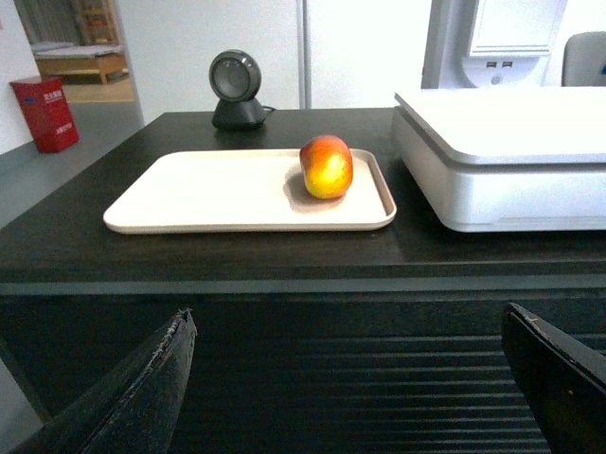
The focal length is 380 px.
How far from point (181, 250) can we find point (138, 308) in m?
0.068

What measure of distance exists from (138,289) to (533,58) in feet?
2.084

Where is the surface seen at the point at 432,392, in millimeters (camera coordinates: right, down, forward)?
(126, 165, 401)

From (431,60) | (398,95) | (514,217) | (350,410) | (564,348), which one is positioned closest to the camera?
(564,348)

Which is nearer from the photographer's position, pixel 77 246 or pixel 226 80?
pixel 77 246

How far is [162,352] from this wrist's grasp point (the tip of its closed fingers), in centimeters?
4.5

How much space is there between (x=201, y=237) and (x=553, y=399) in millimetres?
342

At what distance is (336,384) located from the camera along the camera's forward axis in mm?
391

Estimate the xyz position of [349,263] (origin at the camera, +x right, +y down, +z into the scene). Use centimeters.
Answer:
(3.3, 2.4, 33.5)

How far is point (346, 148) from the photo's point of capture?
17.47 inches

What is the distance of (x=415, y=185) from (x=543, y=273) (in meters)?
0.183

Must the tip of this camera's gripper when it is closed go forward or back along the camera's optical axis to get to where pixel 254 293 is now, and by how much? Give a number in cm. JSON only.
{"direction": "forward", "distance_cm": 24.8}

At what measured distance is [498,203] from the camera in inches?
12.82

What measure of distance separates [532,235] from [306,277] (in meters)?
0.219

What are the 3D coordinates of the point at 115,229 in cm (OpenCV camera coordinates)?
(-19.9, -0.7, 38.4)

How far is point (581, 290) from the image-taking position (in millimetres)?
346

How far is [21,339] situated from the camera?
14.75 inches

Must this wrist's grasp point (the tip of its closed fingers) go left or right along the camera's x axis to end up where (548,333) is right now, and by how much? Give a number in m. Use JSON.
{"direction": "right", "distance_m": 0.044}

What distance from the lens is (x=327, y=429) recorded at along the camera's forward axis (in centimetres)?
42.3

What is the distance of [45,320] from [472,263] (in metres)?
0.401

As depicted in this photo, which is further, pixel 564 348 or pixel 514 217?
pixel 514 217

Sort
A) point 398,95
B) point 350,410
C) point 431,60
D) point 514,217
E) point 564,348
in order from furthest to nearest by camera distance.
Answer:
point 431,60, point 398,95, point 350,410, point 514,217, point 564,348

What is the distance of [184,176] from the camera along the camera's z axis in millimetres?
512

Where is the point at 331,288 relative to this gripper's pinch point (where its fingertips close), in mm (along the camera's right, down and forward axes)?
(9, 24, 245)

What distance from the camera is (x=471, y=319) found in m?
0.354

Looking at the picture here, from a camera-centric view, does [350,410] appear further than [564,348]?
Yes

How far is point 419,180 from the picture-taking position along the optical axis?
0.423m
